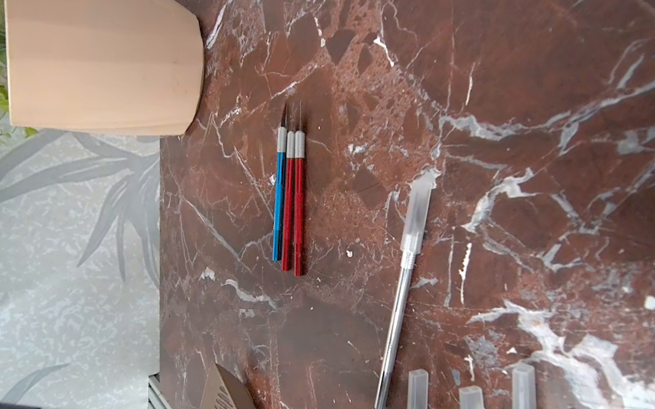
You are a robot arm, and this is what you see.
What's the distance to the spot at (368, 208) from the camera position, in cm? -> Estimated at 24.3 cm.
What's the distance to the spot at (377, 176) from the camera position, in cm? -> Estimated at 23.8 cm.
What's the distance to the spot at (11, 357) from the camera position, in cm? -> Estimated at 55.2 cm.
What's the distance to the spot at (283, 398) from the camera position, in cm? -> Estimated at 31.3 cm.
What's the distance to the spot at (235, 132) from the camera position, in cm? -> Estimated at 40.6 cm.
